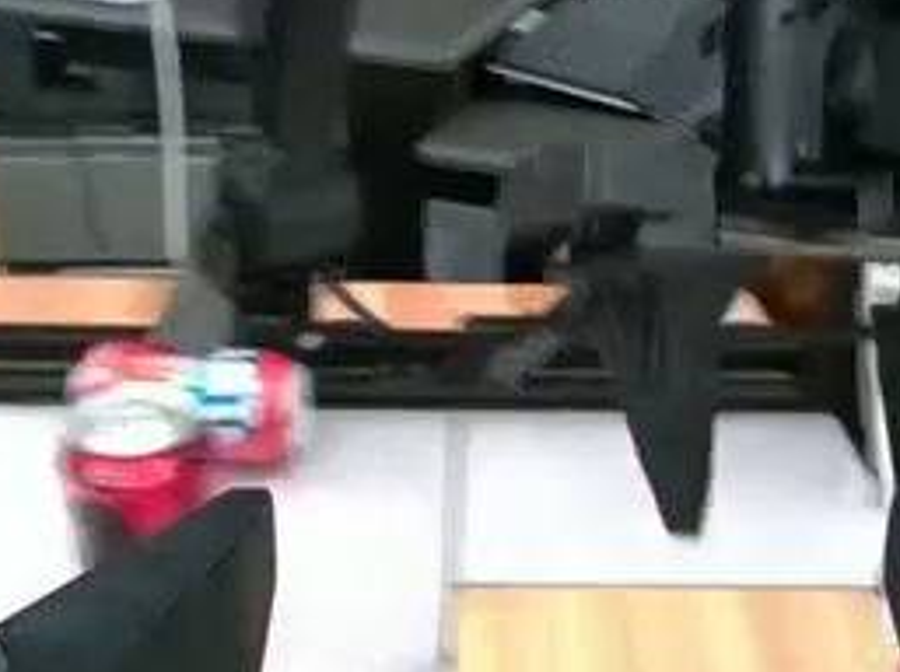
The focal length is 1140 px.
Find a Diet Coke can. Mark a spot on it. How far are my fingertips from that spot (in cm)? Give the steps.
Where the fingertips would meet: pixel (573, 534), depth: about 11.0 cm
Diet Coke can: pixel (134, 470), depth: about 46.5 cm
Ahead = object depth - fingertip depth = 46.5 - 11.0 = 35.5 cm
Right of the fingertips: about -14.7 cm
Down from the fingertips: about 3.6 cm
Total distance = sqrt(ahead^2 + right^2 + down^2) = sqrt(35.5^2 + (-14.7)^2 + 3.6^2) = 38.6 cm
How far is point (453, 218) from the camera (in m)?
0.996
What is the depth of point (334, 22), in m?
0.584
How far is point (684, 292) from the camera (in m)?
0.281
